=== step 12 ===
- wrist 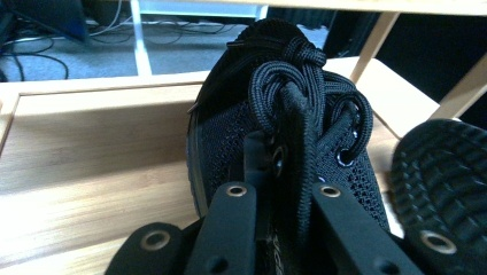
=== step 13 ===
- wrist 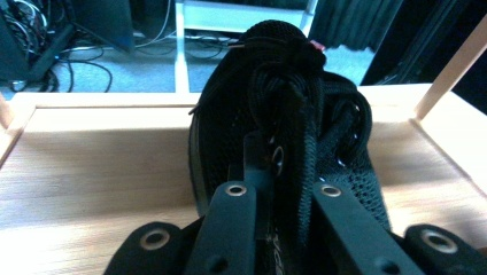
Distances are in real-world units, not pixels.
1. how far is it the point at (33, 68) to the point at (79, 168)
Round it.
140 cm
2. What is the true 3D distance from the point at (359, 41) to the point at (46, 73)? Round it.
223 cm
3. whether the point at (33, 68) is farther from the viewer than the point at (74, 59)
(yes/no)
no
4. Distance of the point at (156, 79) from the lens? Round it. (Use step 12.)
32 cm
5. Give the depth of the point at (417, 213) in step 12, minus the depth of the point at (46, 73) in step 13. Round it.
-110 cm
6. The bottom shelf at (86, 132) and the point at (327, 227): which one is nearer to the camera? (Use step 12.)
the point at (327, 227)
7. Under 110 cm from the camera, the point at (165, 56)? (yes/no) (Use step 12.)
no
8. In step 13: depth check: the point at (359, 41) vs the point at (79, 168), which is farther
the point at (359, 41)
